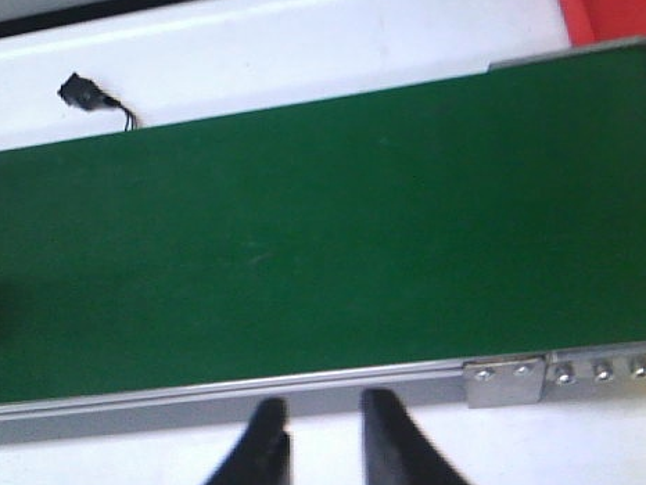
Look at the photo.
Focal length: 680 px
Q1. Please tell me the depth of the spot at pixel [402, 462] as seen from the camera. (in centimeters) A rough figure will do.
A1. 9 cm

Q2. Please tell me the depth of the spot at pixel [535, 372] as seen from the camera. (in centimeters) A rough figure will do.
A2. 28 cm

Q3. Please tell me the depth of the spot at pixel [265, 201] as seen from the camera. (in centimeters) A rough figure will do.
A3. 33 cm

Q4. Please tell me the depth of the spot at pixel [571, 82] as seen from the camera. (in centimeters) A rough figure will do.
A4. 33 cm

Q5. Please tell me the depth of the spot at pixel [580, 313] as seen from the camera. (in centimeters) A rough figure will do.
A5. 28 cm

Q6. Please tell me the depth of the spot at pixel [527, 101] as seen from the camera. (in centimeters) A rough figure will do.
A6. 33 cm

